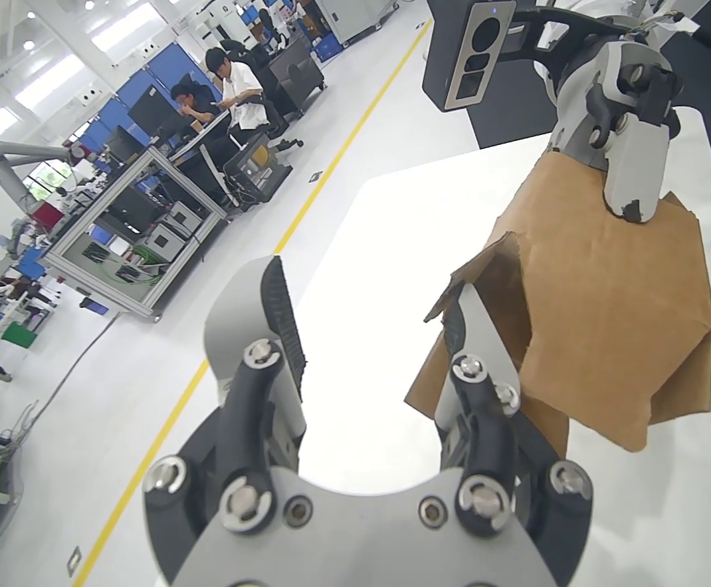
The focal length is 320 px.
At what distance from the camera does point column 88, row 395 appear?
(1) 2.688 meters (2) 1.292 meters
1
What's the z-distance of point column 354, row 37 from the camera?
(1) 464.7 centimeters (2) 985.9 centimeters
1
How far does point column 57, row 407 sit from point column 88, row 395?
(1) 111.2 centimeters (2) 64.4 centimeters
2
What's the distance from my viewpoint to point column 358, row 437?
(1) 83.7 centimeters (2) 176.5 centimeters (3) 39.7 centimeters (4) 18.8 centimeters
3
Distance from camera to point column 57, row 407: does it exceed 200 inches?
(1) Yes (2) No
2
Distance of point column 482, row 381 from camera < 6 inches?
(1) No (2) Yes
2
